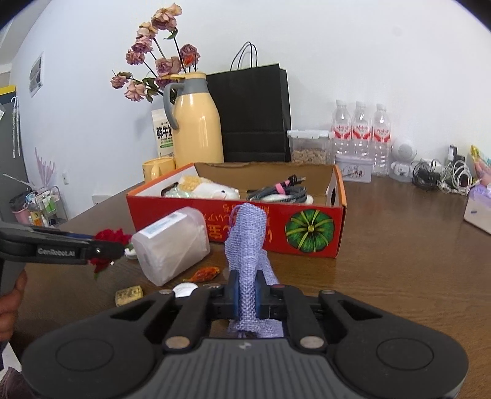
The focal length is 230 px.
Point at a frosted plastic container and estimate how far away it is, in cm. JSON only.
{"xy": [174, 243], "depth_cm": 24.6}
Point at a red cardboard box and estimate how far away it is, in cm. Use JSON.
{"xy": [311, 230], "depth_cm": 26.5}
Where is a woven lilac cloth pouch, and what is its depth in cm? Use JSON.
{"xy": [246, 255], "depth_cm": 13.9}
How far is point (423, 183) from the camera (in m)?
0.52
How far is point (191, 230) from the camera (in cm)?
26.2
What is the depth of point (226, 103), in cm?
64.1
